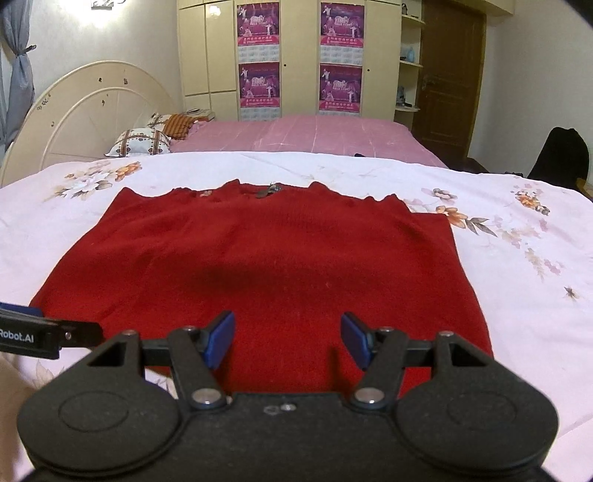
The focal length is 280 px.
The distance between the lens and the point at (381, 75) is 2.07 m.
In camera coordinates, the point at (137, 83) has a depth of 1.54 m.
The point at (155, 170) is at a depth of 0.48 m.
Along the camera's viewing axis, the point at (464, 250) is 0.29 m out.
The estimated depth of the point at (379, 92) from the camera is 2.18 m.
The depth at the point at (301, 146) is 1.24 m.
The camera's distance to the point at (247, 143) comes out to 1.50 m.
